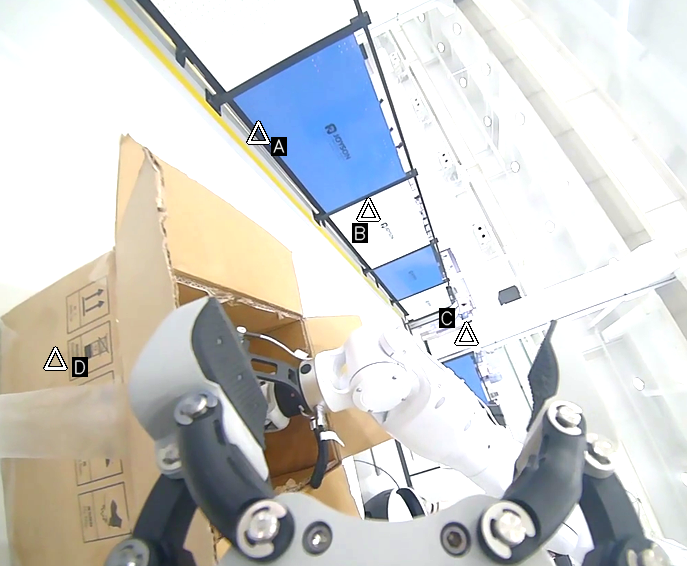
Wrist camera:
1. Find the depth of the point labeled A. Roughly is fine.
approximately 2.7 m
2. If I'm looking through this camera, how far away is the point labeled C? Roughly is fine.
approximately 5.6 m
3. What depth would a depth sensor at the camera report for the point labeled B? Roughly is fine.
approximately 3.7 m
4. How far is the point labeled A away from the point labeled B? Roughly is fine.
approximately 1.4 m
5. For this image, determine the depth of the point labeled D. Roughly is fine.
approximately 0.3 m
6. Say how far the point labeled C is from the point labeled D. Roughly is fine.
approximately 6.0 m
